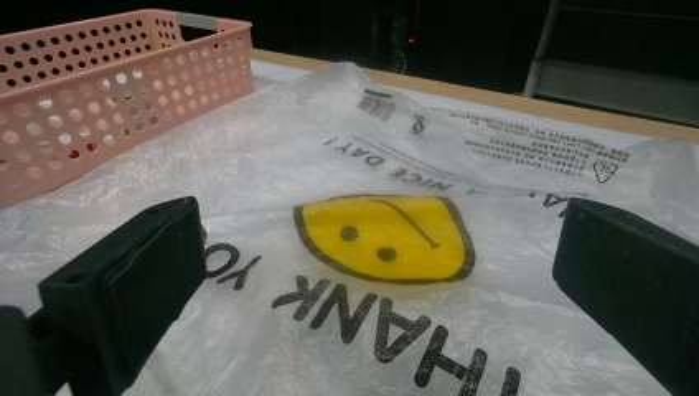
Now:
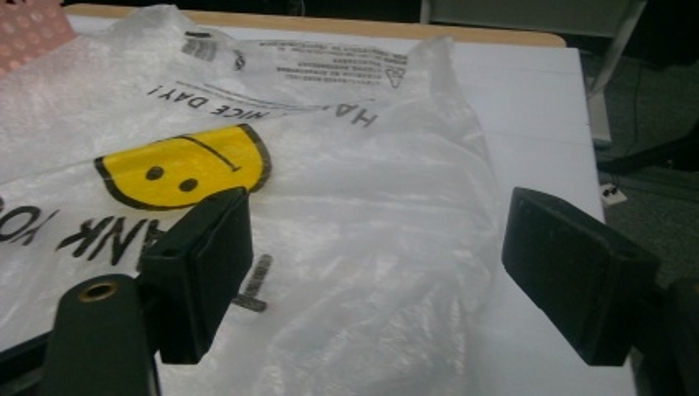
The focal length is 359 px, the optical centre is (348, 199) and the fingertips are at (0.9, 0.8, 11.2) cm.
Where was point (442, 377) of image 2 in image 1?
out of view
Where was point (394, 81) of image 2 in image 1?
[601, 176]
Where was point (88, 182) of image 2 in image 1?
[282, 230]
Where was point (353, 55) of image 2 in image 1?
[558, 142]
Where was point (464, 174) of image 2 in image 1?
out of view
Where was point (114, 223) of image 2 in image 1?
[332, 289]
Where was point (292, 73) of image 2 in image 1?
[481, 148]
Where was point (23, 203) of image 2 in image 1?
[223, 240]
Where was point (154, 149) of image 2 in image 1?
[352, 208]
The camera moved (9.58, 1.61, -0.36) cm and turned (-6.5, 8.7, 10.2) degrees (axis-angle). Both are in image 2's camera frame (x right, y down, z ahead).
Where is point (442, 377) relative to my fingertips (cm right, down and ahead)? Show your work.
Same point in image 1: out of view, so can't triangulate
Estimated depth ≈ 14.0 cm
Right of the camera = (x - centre x) * depth / focal length = (442 - 348) * 14.0 / 359 = 3.7 cm
Down from the camera = (y - centre y) * depth / focal length = (377 - 199) * 14.0 / 359 = 6.9 cm
Offset = (right, down, depth) - fingertips = (3.7, 6.9, 14.0) - (0.9, 0.8, 11.2) = (2.8, 6.1, 2.8) cm
Between the fingers? no
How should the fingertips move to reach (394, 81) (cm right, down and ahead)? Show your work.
Same point in image 1: (601, 176)
Lens distortion: small
Without the rotation = (601, 176) rotated by (6.5, -8.7, -10.2) degrees = (520, 101)
Shift in x = 520 - 394 = 126 px
Pixels from centre = 520 - 348 = 172 px
Depth = (focal length * move right - pixels from centre * move ahead) / shift = (359 * 9.58 - 172 * (-0.36)) / 126 = (3439.22 - (-61.92)) / 126 = 3501.14 / 126 = 27.8 cm
Right of the camera = (x - centre x) * depth / focal length = (394 - 348) * 27.8 / 359 = 3.6 cm
Down from the camera = (y - centre y) * depth / focal length = (81 - 199) * 27.8 / 359 = -9.1 cm
Offset = (right, down, depth) - fingertips = (3.6, -9.1, 27.8) - (0.9, 0.8, 11.2) = (2.7, -9.9, 16.6) cm
Between the fingers? no
